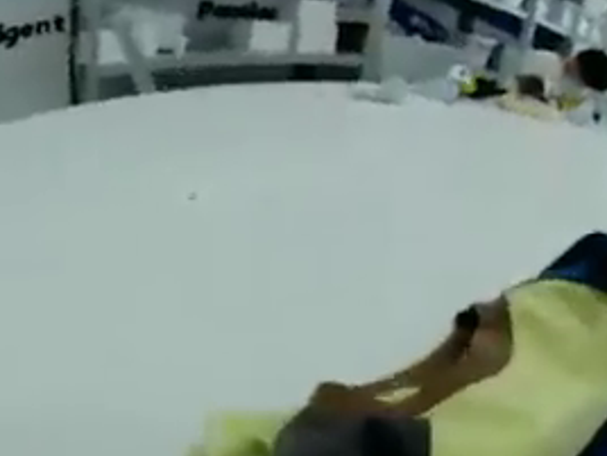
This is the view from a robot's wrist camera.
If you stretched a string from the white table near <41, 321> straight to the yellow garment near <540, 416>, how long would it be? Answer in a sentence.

They're about 30.3 cm apart.

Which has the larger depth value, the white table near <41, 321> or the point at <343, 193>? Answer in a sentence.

That would be the point at <343, 193>.

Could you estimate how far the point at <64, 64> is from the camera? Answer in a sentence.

Its depth is about 220.8 cm.

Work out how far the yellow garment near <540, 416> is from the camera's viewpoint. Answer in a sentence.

It's 16.9 cm away.

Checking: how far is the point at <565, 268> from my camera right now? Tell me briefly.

Roughly 26.6 cm from the viewpoint.

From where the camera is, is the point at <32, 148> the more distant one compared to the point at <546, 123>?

No

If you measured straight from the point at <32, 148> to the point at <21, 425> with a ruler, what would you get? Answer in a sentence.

My estimate is 56.0 cm.

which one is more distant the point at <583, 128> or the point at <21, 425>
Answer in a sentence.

The point at <583, 128> lies farther out.

